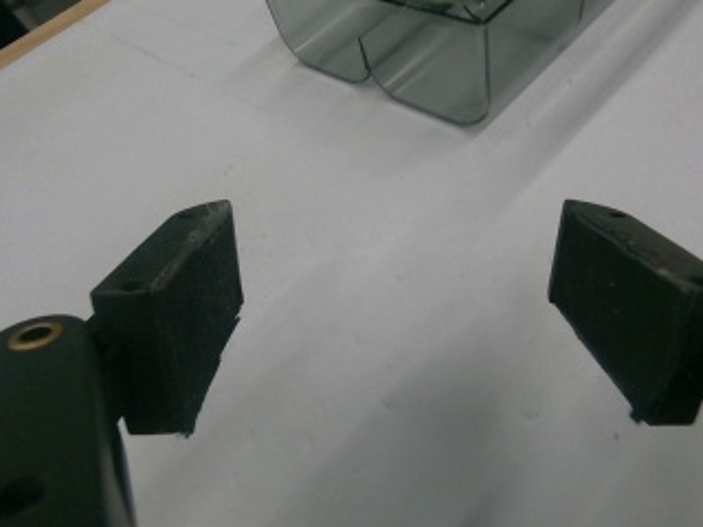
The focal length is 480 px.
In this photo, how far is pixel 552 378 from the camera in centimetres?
12.3

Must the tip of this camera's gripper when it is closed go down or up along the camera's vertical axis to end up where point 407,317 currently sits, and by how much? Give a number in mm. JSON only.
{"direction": "down", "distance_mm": 21}

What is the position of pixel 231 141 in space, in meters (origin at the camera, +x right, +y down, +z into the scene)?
(-0.053, -0.055, 0.216)

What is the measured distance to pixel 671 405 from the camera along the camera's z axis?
7.7cm

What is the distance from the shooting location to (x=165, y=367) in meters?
0.07

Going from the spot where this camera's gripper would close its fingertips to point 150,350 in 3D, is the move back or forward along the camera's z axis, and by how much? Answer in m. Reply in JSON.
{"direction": "back", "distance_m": 0.033}

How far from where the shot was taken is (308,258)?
167 millimetres

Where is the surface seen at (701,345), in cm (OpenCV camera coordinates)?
(5.5, 1.3, 7.2)

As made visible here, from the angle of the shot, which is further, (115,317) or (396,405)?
(396,405)

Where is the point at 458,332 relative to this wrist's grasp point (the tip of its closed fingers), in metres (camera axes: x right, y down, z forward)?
(0.021, 0.024, 0.030)

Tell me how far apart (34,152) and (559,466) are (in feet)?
0.92

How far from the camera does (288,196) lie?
186 millimetres

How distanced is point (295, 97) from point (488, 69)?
0.10 m

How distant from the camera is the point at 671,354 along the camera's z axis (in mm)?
73

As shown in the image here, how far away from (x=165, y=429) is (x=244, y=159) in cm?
14.7

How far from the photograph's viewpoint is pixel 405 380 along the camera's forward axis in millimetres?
133

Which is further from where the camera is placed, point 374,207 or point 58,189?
point 58,189

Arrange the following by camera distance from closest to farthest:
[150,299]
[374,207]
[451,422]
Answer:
[150,299]
[451,422]
[374,207]

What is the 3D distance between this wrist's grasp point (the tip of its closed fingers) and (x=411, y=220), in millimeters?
59

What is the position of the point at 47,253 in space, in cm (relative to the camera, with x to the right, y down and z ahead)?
(-12.8, -0.4, 20.6)

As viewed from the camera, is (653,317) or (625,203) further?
(625,203)

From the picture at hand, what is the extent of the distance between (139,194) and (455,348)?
15.4 centimetres

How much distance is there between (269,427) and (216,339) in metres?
0.05

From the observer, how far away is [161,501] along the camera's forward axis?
5.26 inches

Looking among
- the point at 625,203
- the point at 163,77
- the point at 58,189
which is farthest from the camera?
the point at 163,77

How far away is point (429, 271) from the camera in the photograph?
151mm

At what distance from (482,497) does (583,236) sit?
0.07 metres
